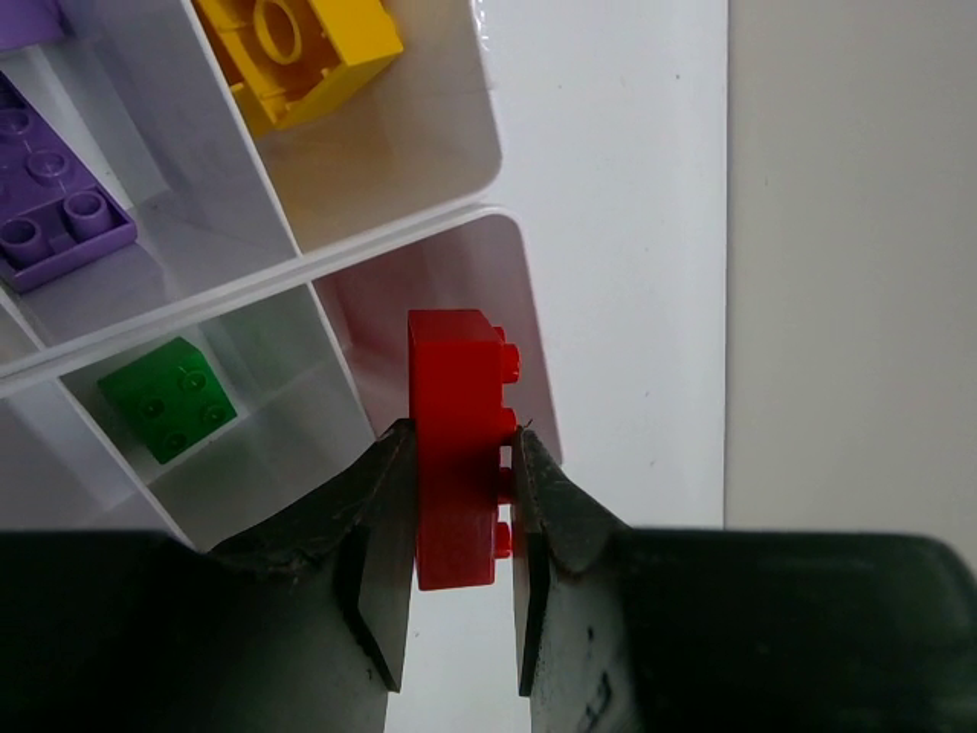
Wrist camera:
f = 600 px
Q: For a person standing where the camera is and facing the same way, which hand, right or left, is nearer to the yellow lego @ 298,46?
A: Left.
Q: Hauling the red studded lego @ 455,384 over to the yellow lego @ 298,46, which side of the red studded lego @ 455,384 is the trailing side, left or right?
A: Right.
